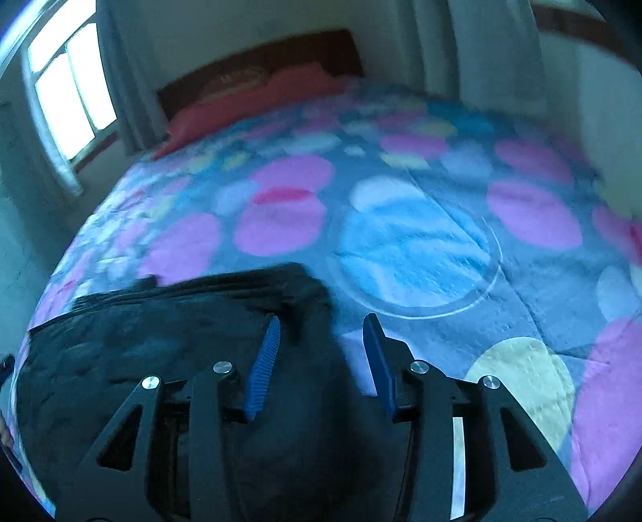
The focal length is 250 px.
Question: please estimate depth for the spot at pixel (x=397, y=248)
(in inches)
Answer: 8.3

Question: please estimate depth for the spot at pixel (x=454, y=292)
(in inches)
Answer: 6.5

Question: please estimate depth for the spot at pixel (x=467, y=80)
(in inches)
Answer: 13.0

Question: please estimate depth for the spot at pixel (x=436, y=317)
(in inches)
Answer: 6.2

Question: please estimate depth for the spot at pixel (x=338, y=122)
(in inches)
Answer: 20.3

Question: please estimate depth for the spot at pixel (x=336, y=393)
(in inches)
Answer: 5.3

